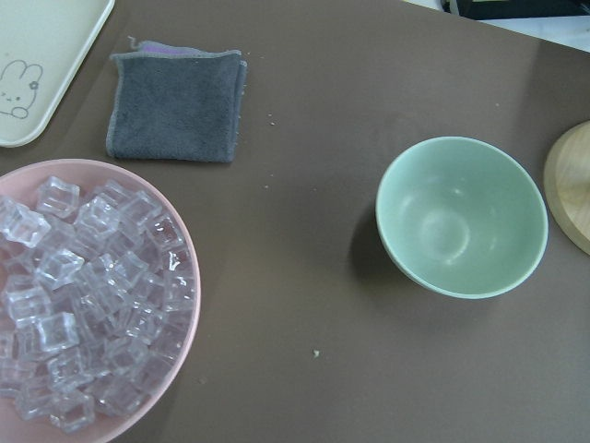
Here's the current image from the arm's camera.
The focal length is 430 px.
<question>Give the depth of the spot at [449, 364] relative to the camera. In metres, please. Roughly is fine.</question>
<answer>0.36m.</answer>
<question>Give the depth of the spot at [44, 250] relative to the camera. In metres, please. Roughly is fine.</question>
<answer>0.33m.</answer>
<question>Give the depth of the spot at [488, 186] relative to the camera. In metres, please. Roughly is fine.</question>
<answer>0.37m.</answer>
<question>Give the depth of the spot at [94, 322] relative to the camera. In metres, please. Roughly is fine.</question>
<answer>0.32m.</answer>
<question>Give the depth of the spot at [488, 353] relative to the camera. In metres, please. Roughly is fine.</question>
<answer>0.36m.</answer>
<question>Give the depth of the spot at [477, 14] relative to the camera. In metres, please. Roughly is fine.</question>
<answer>0.58m.</answer>
